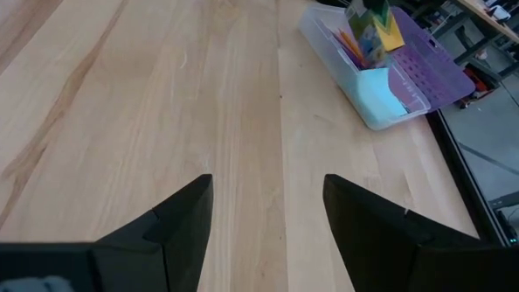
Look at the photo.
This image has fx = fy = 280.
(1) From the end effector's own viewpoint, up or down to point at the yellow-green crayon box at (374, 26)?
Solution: Up from the camera's view.
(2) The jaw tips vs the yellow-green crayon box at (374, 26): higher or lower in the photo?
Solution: The jaw tips are lower in the photo.
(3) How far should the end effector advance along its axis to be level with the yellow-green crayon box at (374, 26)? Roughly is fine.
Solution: Still 339 millimeters.
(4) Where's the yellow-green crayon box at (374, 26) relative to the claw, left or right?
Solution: The answer is right.
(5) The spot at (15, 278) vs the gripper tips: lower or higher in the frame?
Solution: The spot at (15, 278) is lower in the frame.
